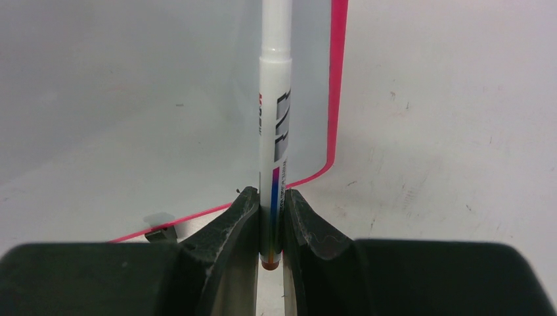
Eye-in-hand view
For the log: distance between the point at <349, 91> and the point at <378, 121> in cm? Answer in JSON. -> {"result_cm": 3.6}
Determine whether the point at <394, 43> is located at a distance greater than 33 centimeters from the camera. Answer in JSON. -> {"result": false}
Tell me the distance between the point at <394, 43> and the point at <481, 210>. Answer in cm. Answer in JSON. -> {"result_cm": 16.5}
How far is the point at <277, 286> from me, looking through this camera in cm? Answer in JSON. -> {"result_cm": 24.9}
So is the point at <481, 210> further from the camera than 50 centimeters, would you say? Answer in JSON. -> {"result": false}
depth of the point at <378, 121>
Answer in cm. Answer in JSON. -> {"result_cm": 24.4}
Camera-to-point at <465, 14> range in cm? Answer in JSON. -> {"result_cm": 24.0}
